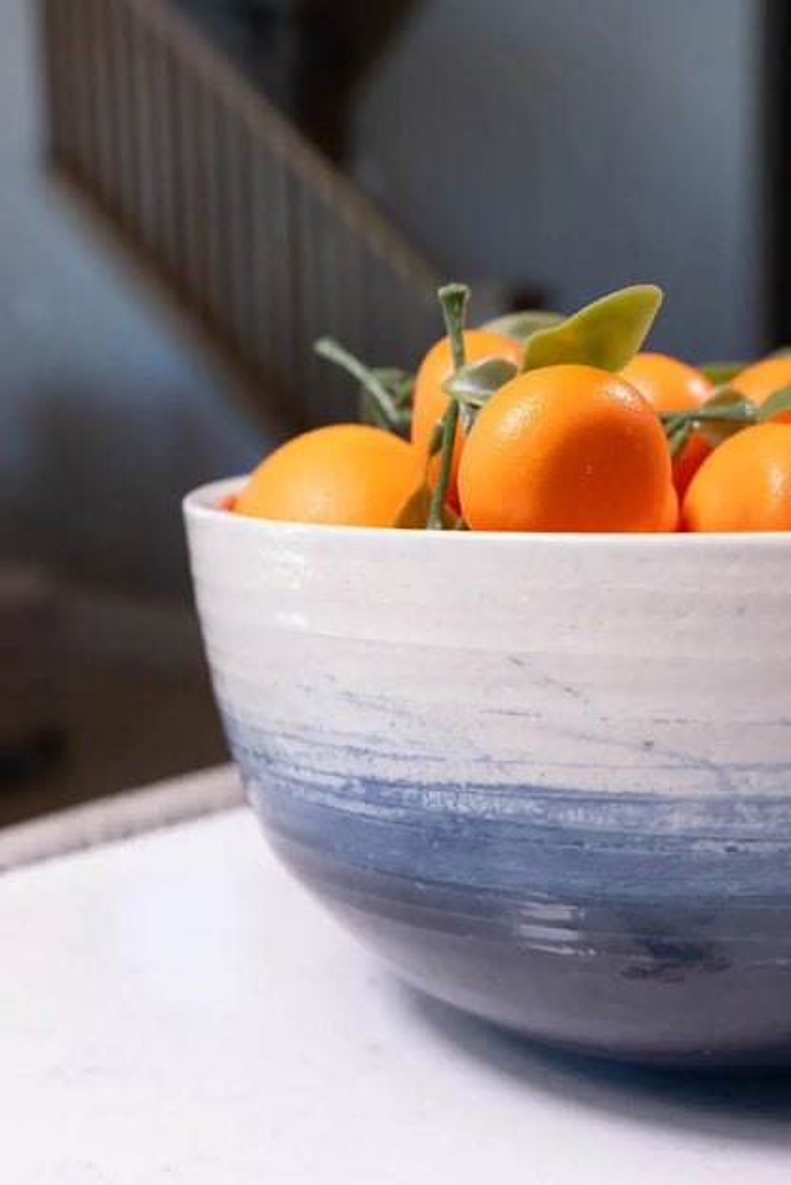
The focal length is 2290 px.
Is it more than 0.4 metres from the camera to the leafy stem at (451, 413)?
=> Yep
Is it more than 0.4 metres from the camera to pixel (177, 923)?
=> Yep
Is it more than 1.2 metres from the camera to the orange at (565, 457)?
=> Nope
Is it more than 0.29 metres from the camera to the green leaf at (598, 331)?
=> Yep
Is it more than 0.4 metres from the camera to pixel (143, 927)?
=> Yep
